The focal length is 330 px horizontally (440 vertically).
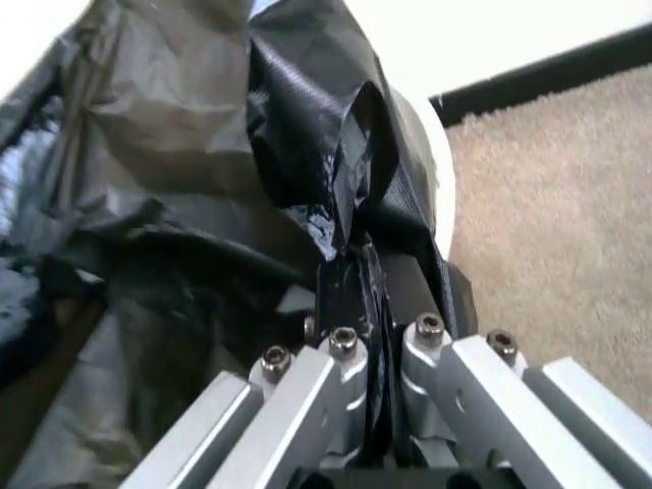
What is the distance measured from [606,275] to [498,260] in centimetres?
11.8

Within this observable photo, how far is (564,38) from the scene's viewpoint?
19.15 inches

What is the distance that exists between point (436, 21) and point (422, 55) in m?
0.042

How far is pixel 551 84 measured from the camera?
0.531 m

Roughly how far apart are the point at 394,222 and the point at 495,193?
446 mm

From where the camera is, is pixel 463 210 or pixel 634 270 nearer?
pixel 634 270

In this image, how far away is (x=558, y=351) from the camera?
381mm

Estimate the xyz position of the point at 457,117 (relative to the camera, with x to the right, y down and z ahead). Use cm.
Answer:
(23.4, -16.9, 57.4)

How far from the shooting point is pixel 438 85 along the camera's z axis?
538 mm

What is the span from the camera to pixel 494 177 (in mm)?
514

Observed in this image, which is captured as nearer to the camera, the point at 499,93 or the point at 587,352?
the point at 587,352

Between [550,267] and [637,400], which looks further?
[550,267]

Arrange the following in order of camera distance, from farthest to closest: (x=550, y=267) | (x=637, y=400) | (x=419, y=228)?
(x=550, y=267) → (x=637, y=400) → (x=419, y=228)

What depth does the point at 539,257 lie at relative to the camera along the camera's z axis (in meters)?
0.437

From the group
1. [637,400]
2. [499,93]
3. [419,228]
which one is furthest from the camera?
[499,93]

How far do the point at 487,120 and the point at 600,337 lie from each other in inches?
12.10

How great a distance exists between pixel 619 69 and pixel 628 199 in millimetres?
188

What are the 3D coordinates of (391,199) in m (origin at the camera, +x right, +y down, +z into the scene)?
(0.026, -0.014, 0.125)

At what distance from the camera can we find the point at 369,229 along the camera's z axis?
0.425 feet

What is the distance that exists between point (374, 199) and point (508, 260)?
0.399 m

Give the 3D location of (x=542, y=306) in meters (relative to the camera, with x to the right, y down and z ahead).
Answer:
(0.273, 0.055, 0.409)

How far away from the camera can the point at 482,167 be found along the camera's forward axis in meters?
0.529

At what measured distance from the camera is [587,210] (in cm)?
44.5
